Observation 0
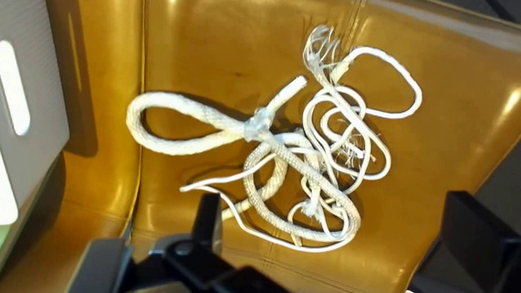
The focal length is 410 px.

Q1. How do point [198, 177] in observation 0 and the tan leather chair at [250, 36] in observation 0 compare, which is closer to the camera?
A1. The tan leather chair at [250, 36] in observation 0.

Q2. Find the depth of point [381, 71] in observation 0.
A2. 471 mm.

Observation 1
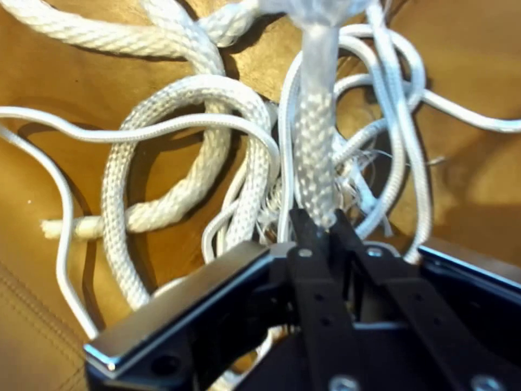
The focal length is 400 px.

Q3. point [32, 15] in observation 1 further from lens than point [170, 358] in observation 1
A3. Yes.

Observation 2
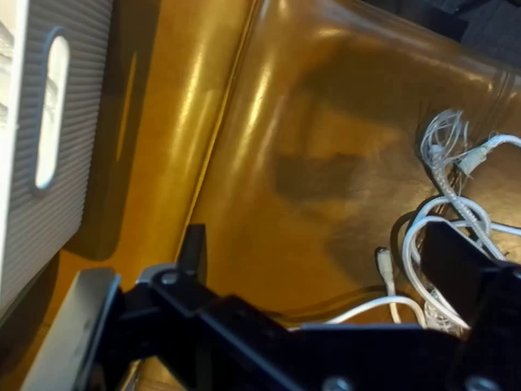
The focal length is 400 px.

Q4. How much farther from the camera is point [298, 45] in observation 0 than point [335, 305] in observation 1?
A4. 371 mm.

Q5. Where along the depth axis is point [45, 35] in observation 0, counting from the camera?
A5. 470 mm.

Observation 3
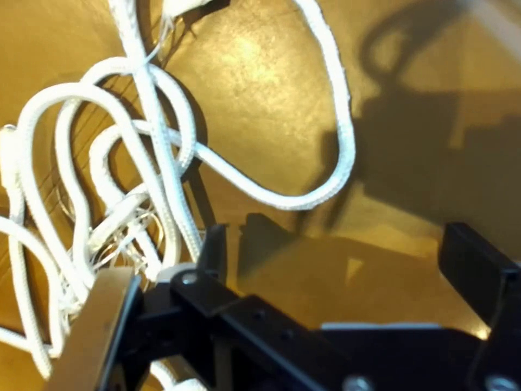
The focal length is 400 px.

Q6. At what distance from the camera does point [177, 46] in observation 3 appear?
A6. 178 mm.

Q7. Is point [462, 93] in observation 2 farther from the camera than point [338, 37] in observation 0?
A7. No.

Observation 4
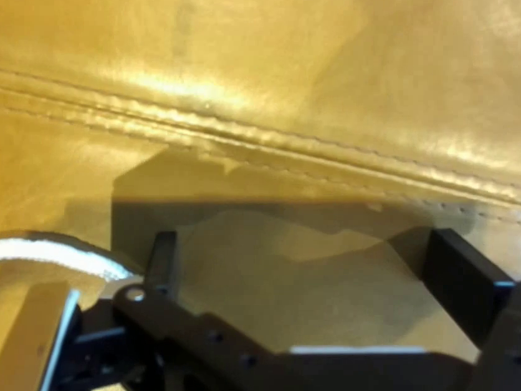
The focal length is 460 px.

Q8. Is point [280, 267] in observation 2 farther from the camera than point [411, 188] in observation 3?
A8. Yes.

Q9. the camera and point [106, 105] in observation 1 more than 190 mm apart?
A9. Yes.

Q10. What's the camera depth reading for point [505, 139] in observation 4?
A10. 163 mm.

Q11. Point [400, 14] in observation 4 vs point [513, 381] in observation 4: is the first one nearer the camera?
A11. No.

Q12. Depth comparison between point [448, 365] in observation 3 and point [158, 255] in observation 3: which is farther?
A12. Point [158, 255] in observation 3.

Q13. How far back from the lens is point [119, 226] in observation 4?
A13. 157 mm.

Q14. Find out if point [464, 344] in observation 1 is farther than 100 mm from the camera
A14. No.

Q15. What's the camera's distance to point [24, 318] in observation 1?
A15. 259 mm.

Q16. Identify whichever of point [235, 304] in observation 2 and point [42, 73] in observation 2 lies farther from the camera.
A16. Point [42, 73] in observation 2.

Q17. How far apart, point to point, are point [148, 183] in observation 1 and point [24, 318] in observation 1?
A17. 120 mm.

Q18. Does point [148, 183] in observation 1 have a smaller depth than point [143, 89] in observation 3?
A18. No.

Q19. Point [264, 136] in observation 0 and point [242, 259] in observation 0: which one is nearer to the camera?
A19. Point [264, 136] in observation 0.

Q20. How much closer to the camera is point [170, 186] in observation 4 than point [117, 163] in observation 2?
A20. 214 mm.

